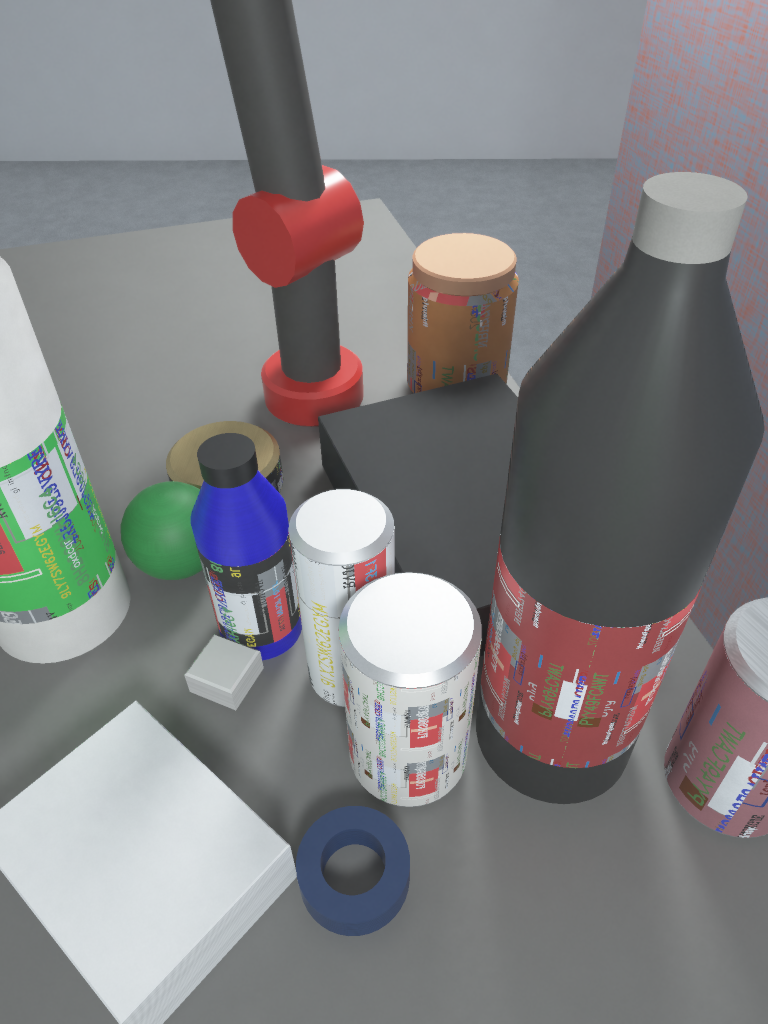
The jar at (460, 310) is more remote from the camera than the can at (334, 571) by 22.6 cm.
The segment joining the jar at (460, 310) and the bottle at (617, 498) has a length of 36.8 cm.
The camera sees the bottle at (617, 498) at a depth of 26.3 cm.
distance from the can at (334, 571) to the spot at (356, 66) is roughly 340.8 cm
